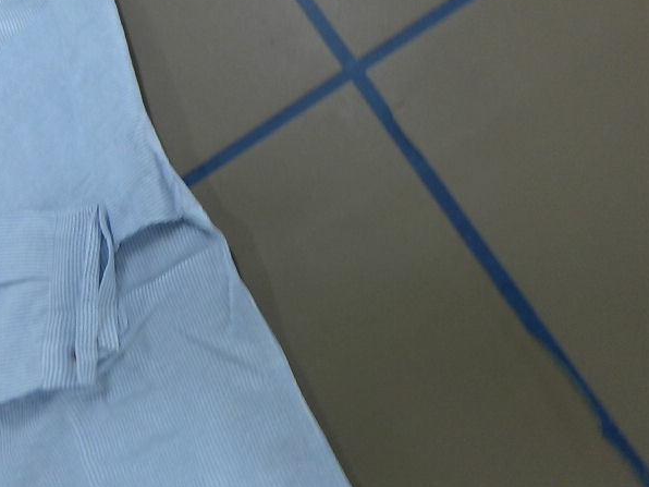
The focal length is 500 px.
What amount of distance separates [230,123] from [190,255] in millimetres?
89

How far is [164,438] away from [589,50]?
33.2cm

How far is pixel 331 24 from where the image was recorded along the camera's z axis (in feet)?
1.054

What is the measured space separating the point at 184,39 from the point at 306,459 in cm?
27.9

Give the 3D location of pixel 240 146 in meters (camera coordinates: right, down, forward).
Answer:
(-0.054, -0.062, 0.321)

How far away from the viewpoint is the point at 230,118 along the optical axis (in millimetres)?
326

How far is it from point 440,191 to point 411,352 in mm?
93

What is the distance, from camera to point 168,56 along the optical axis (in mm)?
343

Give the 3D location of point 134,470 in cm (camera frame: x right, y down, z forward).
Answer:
(-11.2, 13.4, 29.7)

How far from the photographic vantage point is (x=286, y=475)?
0.280 meters

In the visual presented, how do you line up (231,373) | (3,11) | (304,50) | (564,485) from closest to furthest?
(564,485), (231,373), (304,50), (3,11)

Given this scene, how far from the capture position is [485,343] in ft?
0.893

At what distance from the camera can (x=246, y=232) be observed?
1.019 feet

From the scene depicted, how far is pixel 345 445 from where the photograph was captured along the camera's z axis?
279 mm

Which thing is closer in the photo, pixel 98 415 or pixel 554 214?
pixel 554 214

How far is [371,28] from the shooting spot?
315mm

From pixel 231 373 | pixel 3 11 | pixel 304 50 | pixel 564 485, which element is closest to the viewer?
pixel 564 485

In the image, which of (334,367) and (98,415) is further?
(98,415)

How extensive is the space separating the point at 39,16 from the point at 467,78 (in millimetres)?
308

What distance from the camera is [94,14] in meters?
0.350

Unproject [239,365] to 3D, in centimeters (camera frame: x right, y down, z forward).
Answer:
(-5.0, 7.2, 29.6)

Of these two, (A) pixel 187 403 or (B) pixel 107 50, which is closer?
(A) pixel 187 403

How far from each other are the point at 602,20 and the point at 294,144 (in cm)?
19.1
